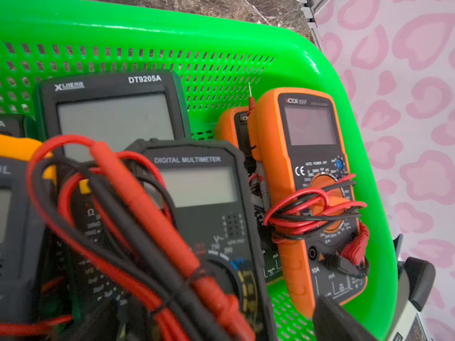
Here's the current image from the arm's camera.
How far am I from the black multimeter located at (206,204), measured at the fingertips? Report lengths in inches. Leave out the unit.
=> 1.7
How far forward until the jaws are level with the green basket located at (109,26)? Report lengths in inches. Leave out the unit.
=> 3.7
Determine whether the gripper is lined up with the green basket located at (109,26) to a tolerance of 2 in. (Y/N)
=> N
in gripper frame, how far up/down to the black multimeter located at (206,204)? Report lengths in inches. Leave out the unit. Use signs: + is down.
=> -1.2
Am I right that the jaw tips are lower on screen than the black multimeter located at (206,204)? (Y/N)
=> Y
